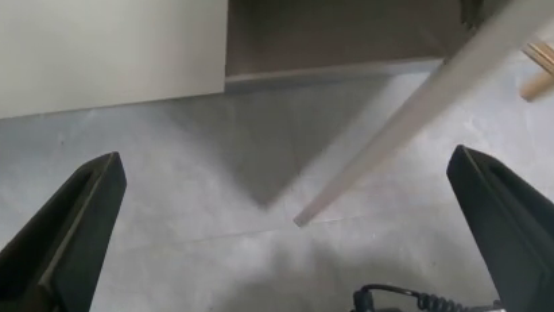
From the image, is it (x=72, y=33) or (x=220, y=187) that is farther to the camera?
(x=220, y=187)

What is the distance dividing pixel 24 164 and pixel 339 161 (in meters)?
0.547

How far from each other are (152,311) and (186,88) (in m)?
0.359

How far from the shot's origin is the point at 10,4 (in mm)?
420

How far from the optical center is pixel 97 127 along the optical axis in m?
0.763

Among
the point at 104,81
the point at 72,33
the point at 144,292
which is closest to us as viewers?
the point at 72,33

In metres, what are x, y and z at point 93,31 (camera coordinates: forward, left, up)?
(0.486, 0.204, 0.137)

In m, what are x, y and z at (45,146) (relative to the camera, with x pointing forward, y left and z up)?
(0.737, 0.399, 0.016)

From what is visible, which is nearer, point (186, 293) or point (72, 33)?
point (72, 33)

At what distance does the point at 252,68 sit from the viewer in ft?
2.219

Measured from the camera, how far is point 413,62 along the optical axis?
28.66 inches

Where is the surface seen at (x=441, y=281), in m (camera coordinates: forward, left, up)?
(0.774, -0.288, -0.221)

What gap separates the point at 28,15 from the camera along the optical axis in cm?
43.9

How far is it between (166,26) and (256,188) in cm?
35.1

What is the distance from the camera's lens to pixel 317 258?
0.754 meters

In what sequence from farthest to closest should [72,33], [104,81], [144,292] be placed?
1. [144,292]
2. [104,81]
3. [72,33]

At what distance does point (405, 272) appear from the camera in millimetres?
769

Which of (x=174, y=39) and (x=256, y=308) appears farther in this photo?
(x=256, y=308)

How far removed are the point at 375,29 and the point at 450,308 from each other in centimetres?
44.7

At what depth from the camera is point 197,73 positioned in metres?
0.621

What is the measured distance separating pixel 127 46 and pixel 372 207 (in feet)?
1.621

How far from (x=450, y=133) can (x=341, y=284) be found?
36.3cm

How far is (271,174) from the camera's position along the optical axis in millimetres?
788
